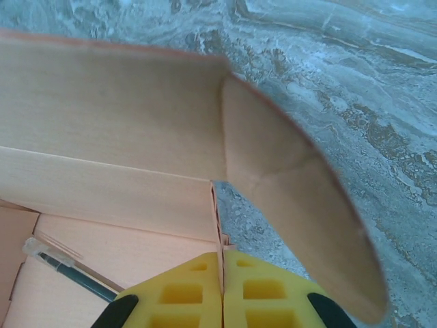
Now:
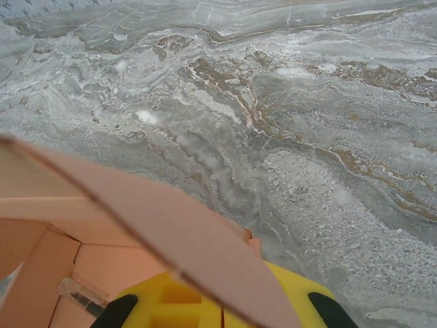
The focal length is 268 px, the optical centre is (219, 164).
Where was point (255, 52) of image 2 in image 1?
[275, 50]
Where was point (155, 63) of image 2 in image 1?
[164, 14]
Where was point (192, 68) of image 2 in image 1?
[202, 40]
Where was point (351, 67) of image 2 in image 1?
[361, 114]
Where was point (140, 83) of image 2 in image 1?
[140, 33]
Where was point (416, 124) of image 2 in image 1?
[389, 204]
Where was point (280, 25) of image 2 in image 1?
[314, 26]
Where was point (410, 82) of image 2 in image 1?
[406, 156]
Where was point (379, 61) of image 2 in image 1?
[391, 119]
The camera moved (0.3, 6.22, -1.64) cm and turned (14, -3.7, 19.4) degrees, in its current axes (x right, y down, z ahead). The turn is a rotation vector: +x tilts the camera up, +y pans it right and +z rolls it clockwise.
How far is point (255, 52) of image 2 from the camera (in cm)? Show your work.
Match in image 1: (275, 50)
Lens distortion: small
Corrected for the turn = (275, 50) rotated by (-14, 3.7, -19.4) degrees = (260, 106)
Parallax in y = 106 - 52 = 54 px
Pixels from centre = 106 - 164 = -58 px
Depth = (focal length · move down - pixels from centre · move ahead) / parallax = (268 · 6.22 - (-58) · (-1.64)) / 54 = (1666.96 - 95.12) / 54 = 1571.84 / 54 = 29.1 cm
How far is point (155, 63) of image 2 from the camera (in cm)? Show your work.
Match in image 1: (164, 14)
Lens distortion: small
Corrected for the turn = (164, 14) rotated by (-14, 3.7, -19.4) degrees = (154, 112)
Parallax in y = 112 - 63 = 49 px
Pixels from centre = 112 - 164 = -52 px
Depth = (focal length · move down - pixels from centre · move ahead) / parallax = (268 · 6.22 - (-52) · (-1.64)) / 49 = (1666.96 - 85.28) / 49 = 1581.68 / 49 = 32.3 cm
